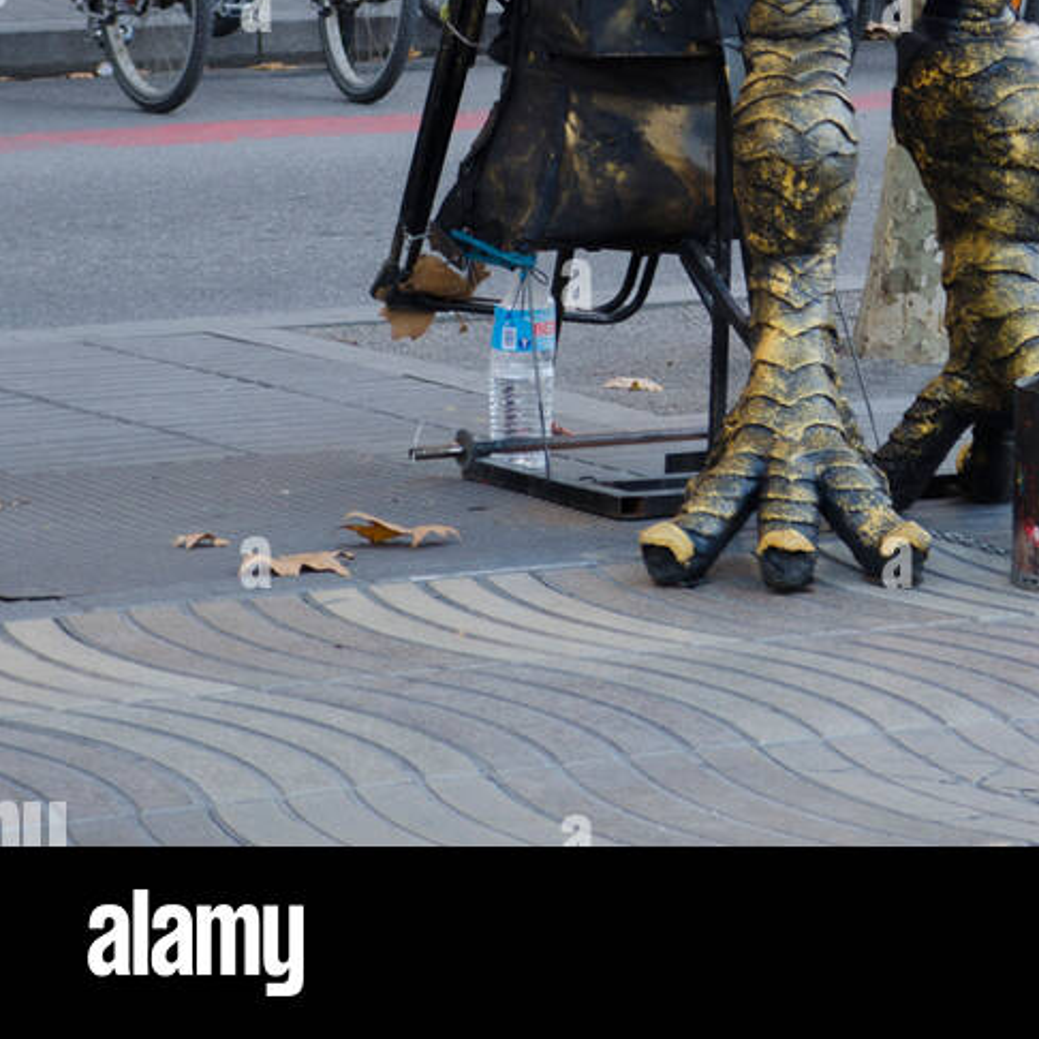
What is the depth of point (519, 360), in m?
14.500
